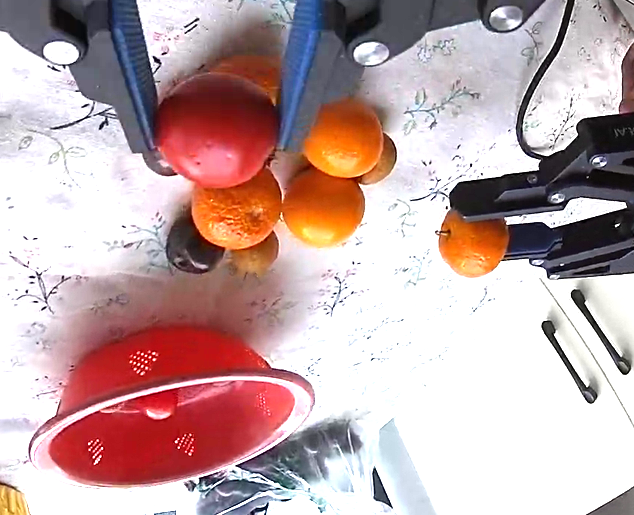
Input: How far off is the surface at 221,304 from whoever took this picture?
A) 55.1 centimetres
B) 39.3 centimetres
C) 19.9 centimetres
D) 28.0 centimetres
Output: D
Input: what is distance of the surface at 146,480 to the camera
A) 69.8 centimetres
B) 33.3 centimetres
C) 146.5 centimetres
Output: B
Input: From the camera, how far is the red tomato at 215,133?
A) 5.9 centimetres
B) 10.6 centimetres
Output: B
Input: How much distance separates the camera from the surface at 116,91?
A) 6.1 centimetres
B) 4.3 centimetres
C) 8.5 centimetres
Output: C
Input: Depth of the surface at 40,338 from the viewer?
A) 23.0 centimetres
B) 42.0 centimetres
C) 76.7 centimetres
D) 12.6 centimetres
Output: A
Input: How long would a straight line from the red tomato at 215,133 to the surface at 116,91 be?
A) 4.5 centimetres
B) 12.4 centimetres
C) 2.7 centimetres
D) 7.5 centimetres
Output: C
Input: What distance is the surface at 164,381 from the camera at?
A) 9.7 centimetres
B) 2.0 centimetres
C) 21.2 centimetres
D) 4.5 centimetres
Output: C
